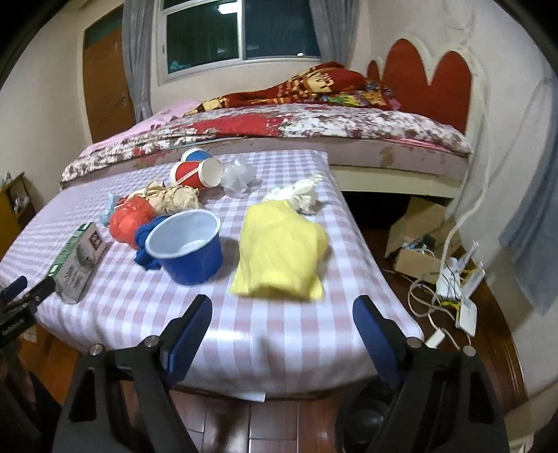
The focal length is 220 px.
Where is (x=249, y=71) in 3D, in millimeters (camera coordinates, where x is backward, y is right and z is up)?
(-1520, -300, 1570)

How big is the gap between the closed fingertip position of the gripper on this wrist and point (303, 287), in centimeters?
5.2

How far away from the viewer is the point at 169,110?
54.53 inches

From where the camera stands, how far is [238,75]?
5.050ft

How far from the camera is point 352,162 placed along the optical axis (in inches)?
25.64

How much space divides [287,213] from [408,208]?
0.855 metres

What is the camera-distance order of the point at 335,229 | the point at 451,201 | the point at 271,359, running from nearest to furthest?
1. the point at 271,359
2. the point at 335,229
3. the point at 451,201

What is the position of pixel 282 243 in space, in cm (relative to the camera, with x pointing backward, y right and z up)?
(-18.9, 0.1, -0.3)

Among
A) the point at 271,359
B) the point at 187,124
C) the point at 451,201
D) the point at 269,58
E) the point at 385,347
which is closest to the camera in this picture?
the point at 385,347

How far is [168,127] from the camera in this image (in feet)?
2.176

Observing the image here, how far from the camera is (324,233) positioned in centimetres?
20.8

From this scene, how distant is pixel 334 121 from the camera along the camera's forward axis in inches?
23.33

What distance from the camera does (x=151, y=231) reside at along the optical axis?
22.9 centimetres

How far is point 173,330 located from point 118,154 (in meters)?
0.862

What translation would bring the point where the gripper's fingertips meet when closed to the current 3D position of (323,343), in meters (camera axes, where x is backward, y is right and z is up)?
(-0.033, 0.034, -0.050)

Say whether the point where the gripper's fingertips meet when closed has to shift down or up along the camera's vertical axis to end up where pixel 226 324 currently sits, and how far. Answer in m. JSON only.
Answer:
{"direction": "down", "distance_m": 0.039}

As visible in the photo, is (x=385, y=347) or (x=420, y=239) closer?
(x=385, y=347)

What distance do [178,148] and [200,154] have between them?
0.289 meters

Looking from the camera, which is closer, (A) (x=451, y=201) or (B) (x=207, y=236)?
(B) (x=207, y=236)

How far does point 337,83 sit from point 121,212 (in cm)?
138.7

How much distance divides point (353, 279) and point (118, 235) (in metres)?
0.343

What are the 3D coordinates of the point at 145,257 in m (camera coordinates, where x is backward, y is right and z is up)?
(-0.229, -0.170, -0.022)

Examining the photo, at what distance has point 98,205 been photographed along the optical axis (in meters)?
0.408

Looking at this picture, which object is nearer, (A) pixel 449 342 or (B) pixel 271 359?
(B) pixel 271 359

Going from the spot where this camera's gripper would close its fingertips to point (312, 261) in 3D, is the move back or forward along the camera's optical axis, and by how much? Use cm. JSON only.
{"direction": "forward", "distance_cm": 5.6}

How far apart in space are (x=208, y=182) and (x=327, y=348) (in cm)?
29.9

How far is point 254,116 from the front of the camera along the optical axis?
627mm
